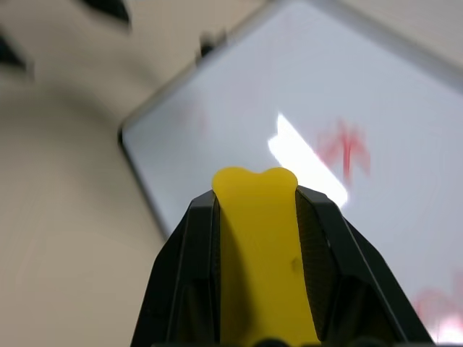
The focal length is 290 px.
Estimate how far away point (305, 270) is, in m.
0.086
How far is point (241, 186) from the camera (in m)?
0.097
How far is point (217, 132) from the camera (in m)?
0.208
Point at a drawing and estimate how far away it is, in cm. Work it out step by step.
Position in the image: (343, 144)
Opposite edges: (329, 133), (368, 173)
Span in the image = √((368 - 329)² + (173 - 133)²) = 56 px
Physical span ≈ 3.4 cm
Distance from the camera = focal length × physical span / span in the image = 290 × 3.4 / 56 = 17.6 cm
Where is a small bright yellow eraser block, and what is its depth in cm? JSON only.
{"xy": [264, 301], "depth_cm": 8.5}
